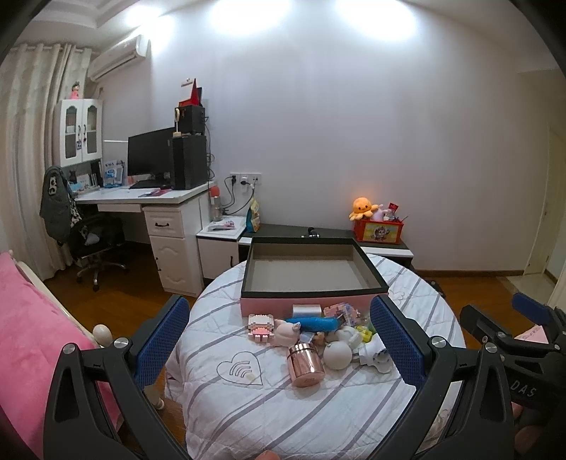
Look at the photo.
Prompt: Out of the blue tube at column 313, row 324 and the shallow pink box at column 311, row 274, which one is the farther away? Tell me briefly.
Response: The shallow pink box, I'd say.

Prompt: Does the office chair at column 95, row 241 fall at a range of less than 550 millimeters from the camera? (Y/N)
Response: N

Prompt: What's the camera's distance to the pink block toy at column 261, row 326? (in mm) Tell me briefly.
Response: About 334 millimeters from the camera.

Prompt: Give me the depth of point column 313, row 337. (in mm) Tell me briefly.
Response: Maybe 304 millimeters.

Prompt: What's the front-to-back distance from the white ball at column 336, row 356 to point column 116, row 325, relative to the camera? (in mm) Tell me briefly.
Response: By about 789 millimeters.

Prompt: What's the z-distance of the rose-gold cup at column 306, row 364 from the camera? (in mm) Tell me briefly.
Response: About 248 millimeters.

Prompt: Does the camera see point column 115, row 216 at a greater distance than the round table at column 269, row 407? (Y/N)
Response: Y

Prompt: Camera distance of the red toy box at column 382, row 230? (in mm) Tell me briefly.
Response: The red toy box at column 382, row 230 sits about 1369 millimeters away.

